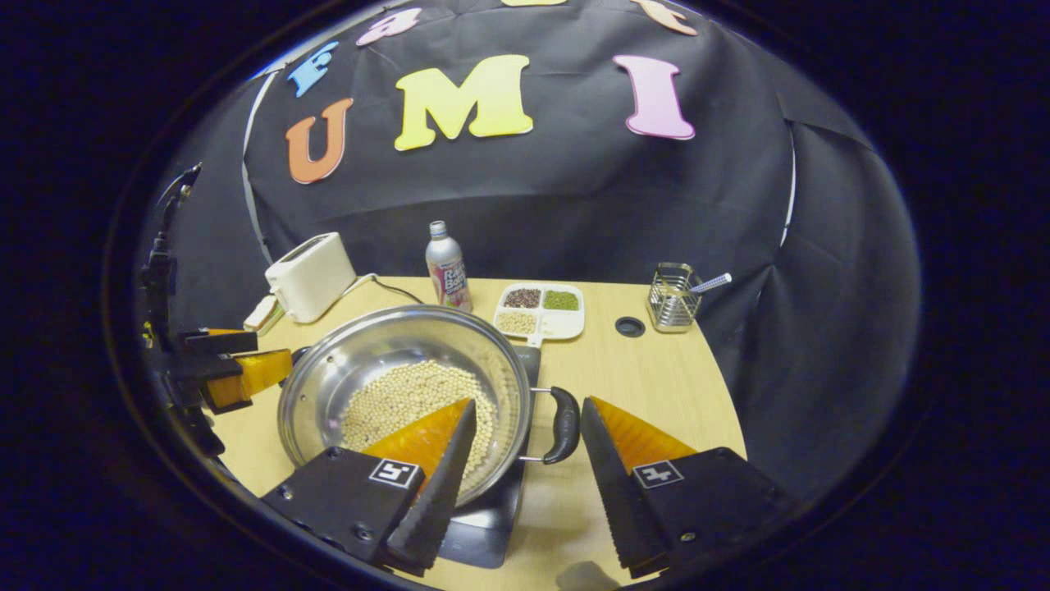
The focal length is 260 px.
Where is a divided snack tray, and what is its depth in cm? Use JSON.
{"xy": [559, 322], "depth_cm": 42.6}
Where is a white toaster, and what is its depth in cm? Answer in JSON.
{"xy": [312, 273], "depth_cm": 43.9}
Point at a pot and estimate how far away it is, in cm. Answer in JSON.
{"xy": [403, 335], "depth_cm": 26.6}
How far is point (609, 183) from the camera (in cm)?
50.8
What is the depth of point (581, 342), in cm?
39.4
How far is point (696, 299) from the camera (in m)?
0.34
